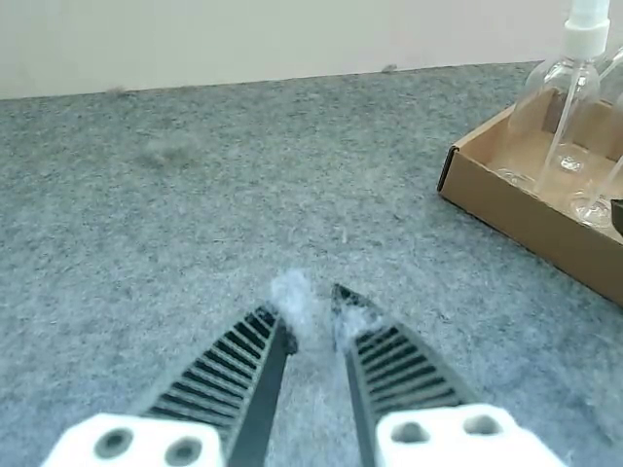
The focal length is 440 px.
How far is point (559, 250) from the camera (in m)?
0.270
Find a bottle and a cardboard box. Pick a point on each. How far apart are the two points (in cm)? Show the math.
Bottle: pixel (561, 89), depth ≈ 26.6 cm
Cardboard box: pixel (541, 223), depth ≈ 27.0 cm
Difference in the image plane ≈ 8.1 cm
Depth difference = 27.0 − 26.6 = 0.4 cm
Straight-line distance = √(difference in the image plane² + depth difference²) = √(8.1² + 0.4²) = 8.1 cm
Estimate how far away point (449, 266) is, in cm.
27.3
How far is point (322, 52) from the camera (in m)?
0.426
